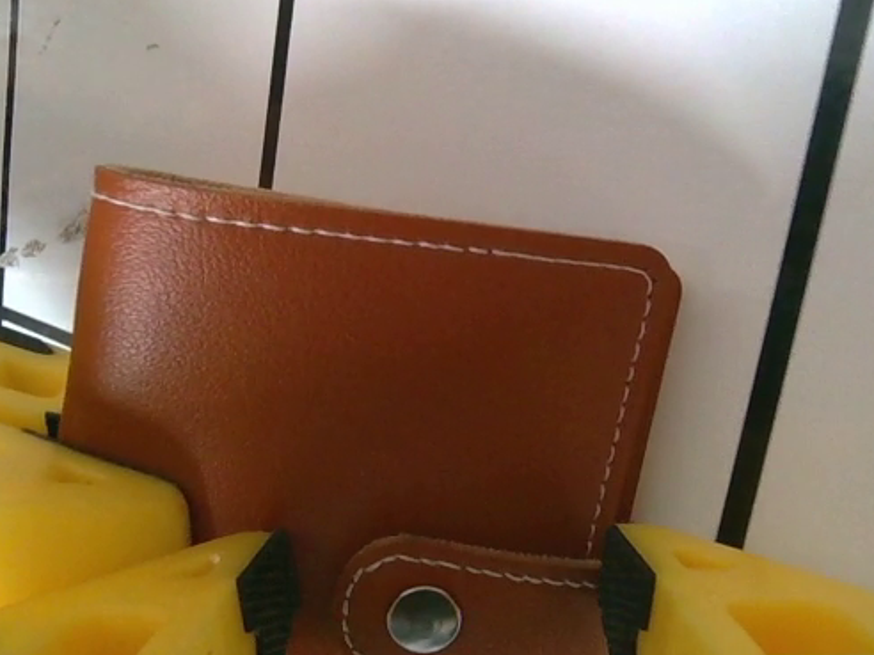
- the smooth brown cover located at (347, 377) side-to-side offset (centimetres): left: 1.2
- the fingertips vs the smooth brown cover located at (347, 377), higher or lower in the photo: lower
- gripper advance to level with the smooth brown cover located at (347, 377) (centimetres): 0.7
